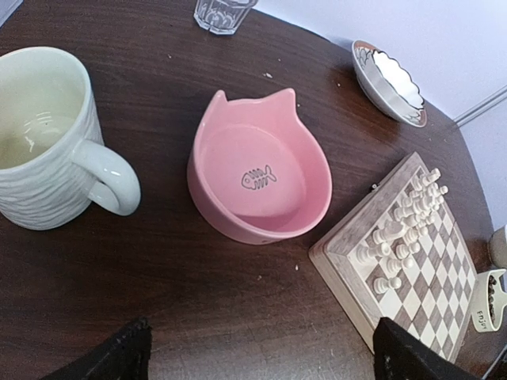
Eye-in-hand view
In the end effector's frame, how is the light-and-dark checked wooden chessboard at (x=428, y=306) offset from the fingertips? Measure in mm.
Right: 209 mm, down: 150 mm, forward: 130 mm.
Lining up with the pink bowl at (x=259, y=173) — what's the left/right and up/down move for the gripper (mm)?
Left: 4 mm, up: 7 mm.
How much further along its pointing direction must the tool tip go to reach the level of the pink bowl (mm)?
168 mm.
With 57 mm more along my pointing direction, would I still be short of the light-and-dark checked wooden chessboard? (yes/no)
Yes.
